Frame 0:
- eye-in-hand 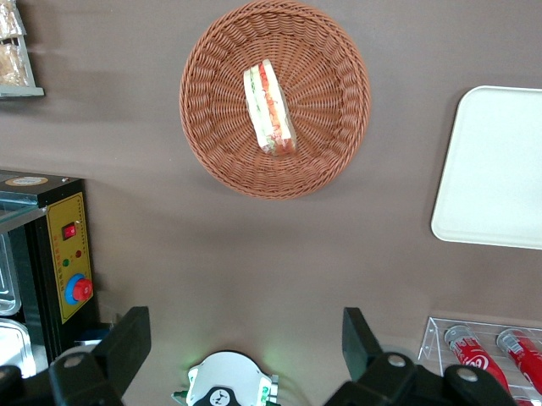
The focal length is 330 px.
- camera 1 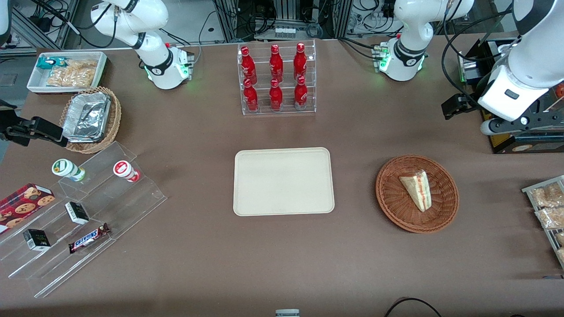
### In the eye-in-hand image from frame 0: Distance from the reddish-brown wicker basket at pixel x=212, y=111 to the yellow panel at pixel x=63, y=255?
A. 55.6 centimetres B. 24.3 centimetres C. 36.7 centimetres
C

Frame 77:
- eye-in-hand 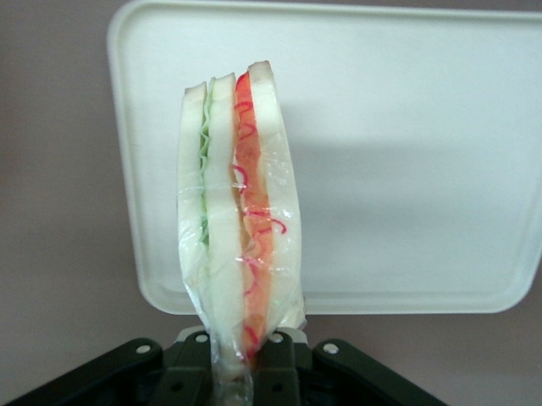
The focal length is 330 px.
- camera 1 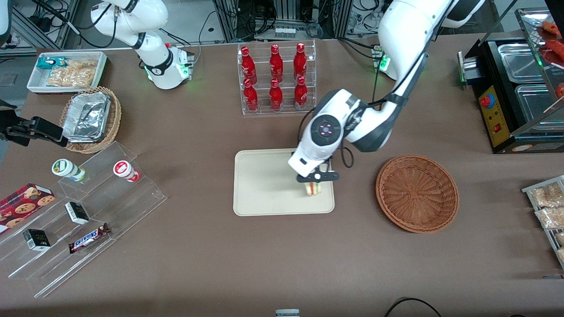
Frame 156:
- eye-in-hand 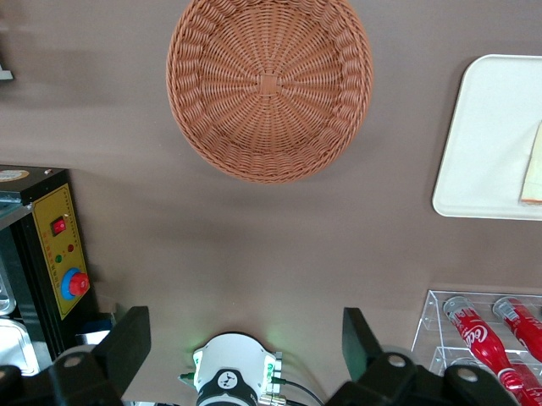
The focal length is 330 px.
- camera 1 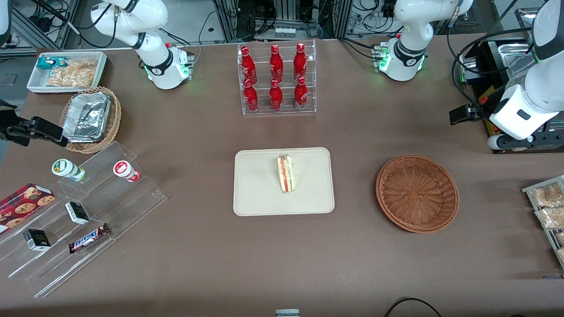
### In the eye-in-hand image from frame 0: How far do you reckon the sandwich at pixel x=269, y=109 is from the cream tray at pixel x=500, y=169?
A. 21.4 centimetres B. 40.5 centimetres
B

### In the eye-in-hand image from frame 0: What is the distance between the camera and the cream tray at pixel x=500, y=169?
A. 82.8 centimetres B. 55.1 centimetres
B

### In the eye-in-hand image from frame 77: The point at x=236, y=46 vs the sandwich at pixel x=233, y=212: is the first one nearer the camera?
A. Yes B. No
B

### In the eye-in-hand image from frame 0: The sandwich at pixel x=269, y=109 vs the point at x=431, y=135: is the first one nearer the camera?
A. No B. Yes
B

